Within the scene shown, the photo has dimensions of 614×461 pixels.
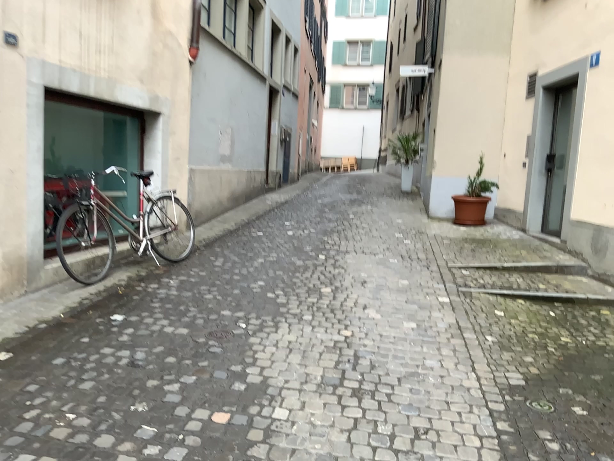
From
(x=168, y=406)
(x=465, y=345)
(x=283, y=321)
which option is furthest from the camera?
(x=283, y=321)

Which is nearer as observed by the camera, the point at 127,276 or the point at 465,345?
the point at 465,345

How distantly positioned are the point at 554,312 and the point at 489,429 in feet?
7.51

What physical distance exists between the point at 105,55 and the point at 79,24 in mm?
408

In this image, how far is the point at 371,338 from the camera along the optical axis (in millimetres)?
3508

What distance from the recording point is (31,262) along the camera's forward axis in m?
3.94

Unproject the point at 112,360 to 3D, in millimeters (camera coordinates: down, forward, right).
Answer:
(755, 2986, -1106)

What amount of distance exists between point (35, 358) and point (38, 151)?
169 cm

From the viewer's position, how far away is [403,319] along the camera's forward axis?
12.8 feet

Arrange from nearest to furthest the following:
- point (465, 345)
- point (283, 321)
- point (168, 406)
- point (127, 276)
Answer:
point (168, 406)
point (465, 345)
point (283, 321)
point (127, 276)

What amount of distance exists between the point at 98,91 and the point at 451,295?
143 inches

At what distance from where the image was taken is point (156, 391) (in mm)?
2668

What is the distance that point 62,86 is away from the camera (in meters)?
4.18

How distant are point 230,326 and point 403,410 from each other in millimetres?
1444

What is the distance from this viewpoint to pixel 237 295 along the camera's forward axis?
14.1ft

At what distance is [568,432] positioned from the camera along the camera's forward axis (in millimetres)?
2494

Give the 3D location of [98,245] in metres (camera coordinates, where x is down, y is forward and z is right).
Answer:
(0.12, 4.48, -1.78)

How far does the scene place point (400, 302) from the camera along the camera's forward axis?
4297 millimetres

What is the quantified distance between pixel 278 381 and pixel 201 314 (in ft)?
3.82

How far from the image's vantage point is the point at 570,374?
10.4 ft

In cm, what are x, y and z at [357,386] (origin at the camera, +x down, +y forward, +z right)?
(86, 283, 31)

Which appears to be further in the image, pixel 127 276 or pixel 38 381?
pixel 127 276
